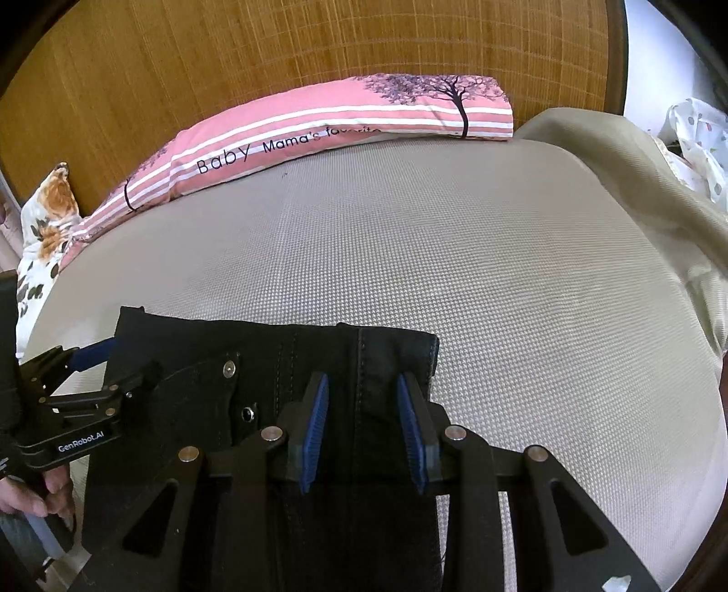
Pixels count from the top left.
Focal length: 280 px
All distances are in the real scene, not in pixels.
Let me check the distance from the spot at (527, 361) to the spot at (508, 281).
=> 6.9 cm
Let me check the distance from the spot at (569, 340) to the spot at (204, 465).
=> 22.1 cm
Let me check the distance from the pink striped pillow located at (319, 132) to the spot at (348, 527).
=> 40.9 cm
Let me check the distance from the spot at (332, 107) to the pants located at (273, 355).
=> 34.6 cm
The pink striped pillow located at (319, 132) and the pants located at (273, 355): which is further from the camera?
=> The pink striped pillow
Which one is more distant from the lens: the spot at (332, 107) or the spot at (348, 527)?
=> The spot at (332, 107)
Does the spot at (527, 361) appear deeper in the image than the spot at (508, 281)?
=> No
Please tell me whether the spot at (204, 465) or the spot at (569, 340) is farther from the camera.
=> The spot at (569, 340)
